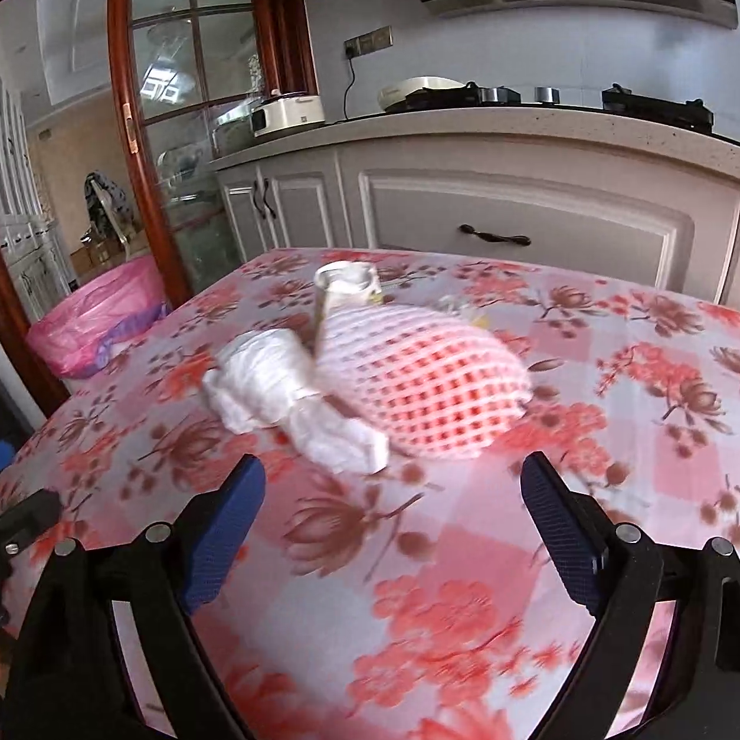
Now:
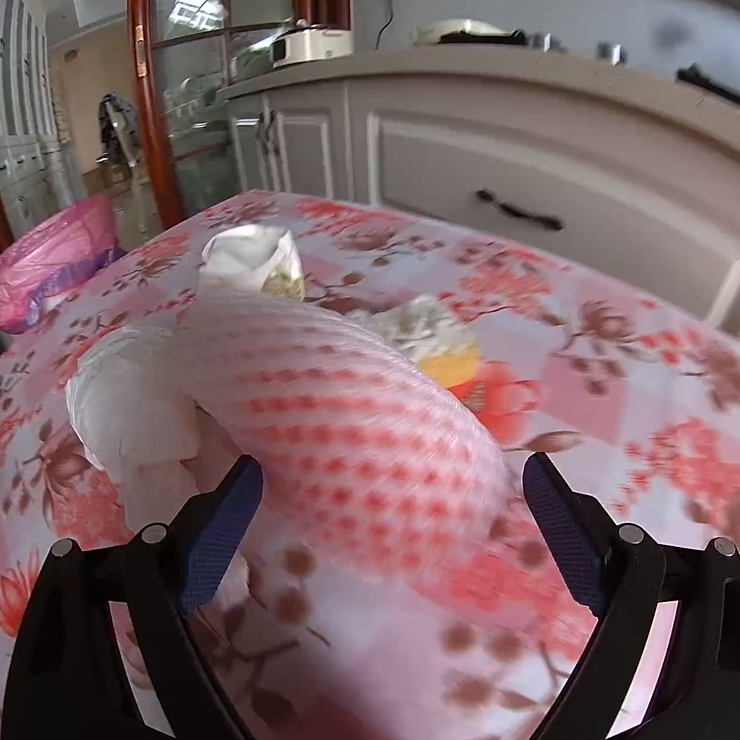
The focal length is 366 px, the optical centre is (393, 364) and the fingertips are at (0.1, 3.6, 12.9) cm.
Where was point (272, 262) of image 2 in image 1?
[370, 283]
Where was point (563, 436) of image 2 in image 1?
[551, 361]
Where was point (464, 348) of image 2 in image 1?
[478, 319]
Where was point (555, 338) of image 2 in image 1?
[536, 312]
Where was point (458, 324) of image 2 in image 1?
[472, 306]
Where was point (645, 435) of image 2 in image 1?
[608, 354]
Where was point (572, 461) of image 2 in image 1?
[559, 373]
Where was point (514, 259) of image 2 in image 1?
[497, 270]
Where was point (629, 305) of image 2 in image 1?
[587, 285]
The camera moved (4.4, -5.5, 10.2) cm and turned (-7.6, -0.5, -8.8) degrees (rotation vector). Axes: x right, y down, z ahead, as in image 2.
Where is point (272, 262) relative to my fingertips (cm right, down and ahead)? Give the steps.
Match in image 1: (370, 283)
Lens distortion: small
Without the rotation = (370, 283) rotated by (7.6, 0.5, 8.8) degrees = (389, 228)
Shift in x = 389 - 272 = 117 px
Pixels from centre = 389 - 393 = -4 px
Depth = (focal length * move right - pixels from centre * move ahead) / shift = (366 * 4.4 - (-4) * 10.2) / 117 = (1610.4 - (-40.8)) / 117 = 1651.2 / 117 = 14.1 cm
Right of the camera ≈ -5.0 cm
Down from the camera ≈ -4.2 cm
Offset = (right, down, depth) - fingertips = (-5.0, -4.2, 14.1) - (0.1, 3.6, 12.9) = (-5.1, -7.8, 1.2) cm
If I closed now, would that point be between the fingertips? no
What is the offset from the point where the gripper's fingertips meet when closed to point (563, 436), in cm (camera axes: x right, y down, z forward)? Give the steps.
Match in image 1: (551, 361)
Lens distortion: large, but it has little effect on this depth
Without the rotation = (551, 361) rotated by (7.6, 0.5, 8.8) degrees = (558, 337)
Shift in y = 337 - 436 = -99 px
Pixels from centre = 337 - 364 = -27 px
Depth = (focal length * move down - pixels from centre * move ahead) / shift = (366 * (-5.5) - (-27) * 10.2) / (-99) = (-2013 - (-275.4)) / (-99) = -1737.6 / (-99) = 17.6 cm
Right of the camera ≈ 9.0 cm
Down from the camera ≈ 3.8 cm
Offset = (right, down, depth) - fingertips = (9.0, 3.8, 17.6) - (0.1, 3.6, 12.9) = (8.9, 0.2, 4.7) cm
If I closed now, would that point be between the fingertips? no
